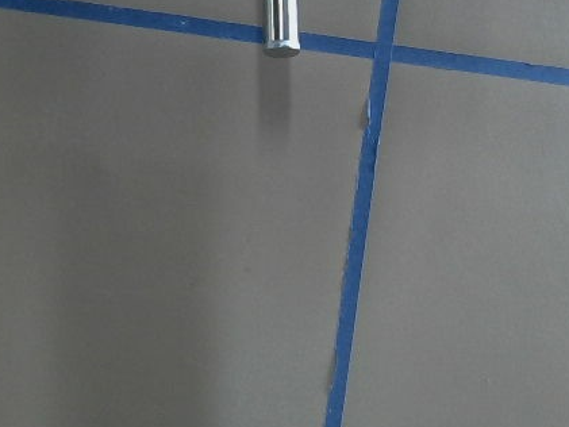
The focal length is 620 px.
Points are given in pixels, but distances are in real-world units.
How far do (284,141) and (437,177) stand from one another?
0.307 feet

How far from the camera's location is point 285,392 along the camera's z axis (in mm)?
378

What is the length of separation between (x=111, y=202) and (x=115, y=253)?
0.099ft

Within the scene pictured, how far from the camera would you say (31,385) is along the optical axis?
376mm

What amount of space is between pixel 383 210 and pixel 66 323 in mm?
197

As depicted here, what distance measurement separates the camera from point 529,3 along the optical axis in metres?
0.36

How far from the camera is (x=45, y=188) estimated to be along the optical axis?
0.37 m

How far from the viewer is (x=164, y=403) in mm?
378

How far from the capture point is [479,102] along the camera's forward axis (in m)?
0.37

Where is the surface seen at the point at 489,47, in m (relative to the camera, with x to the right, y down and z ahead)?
(0.122, -0.099, 0.363)

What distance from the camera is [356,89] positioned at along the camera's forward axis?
36.5 centimetres

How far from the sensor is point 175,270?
372 millimetres

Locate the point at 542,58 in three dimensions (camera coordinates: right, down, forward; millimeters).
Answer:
(155, -93, 364)

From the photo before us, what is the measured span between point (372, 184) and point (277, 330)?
0.10 metres

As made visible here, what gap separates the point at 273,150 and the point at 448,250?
0.12 m

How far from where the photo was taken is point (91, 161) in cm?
36.7

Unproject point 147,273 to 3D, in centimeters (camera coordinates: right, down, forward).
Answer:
(-8.0, 3.5, 37.2)

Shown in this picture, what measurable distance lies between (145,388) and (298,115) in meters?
0.18
